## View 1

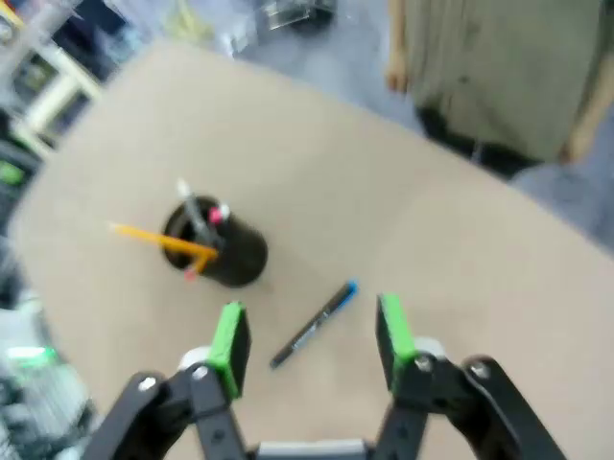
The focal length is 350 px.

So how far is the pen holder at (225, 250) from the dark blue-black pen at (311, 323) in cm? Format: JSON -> {"result_cm": 12.1}
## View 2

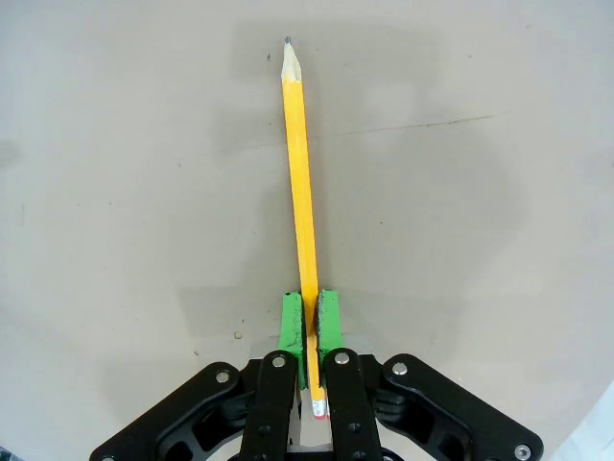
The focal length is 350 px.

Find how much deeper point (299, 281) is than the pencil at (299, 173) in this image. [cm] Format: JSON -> {"result_cm": 2.2}
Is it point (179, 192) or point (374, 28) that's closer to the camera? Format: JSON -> {"result": "point (374, 28)"}
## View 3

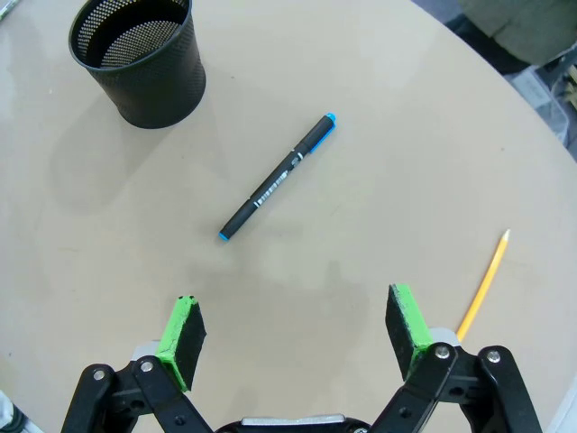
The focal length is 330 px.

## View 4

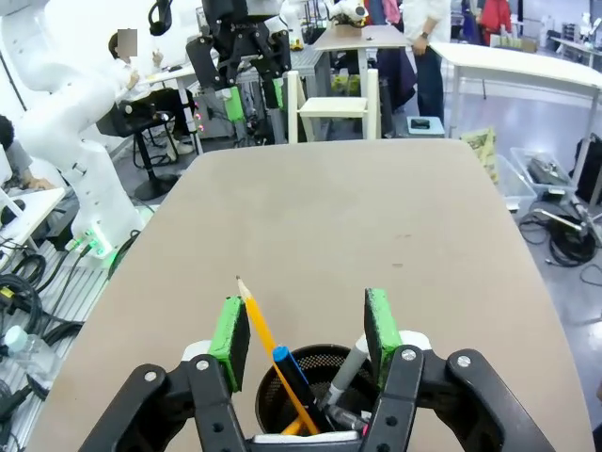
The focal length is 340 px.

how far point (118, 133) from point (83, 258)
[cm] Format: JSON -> {"result_cm": 165.0}
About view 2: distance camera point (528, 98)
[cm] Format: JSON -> {"result_cm": 11.5}
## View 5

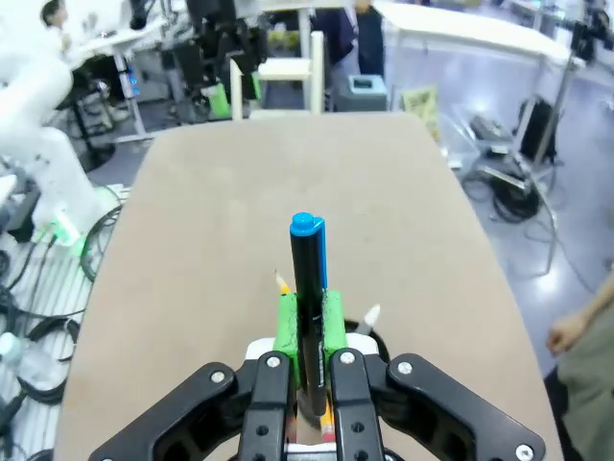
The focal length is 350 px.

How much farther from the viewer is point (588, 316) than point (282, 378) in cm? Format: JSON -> {"result_cm": 36.9}
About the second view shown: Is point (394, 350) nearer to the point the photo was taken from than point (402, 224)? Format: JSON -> {"result": false}
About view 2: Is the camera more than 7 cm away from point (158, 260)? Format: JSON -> {"result": true}
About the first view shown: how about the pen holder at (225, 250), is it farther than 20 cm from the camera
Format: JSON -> {"result": true}
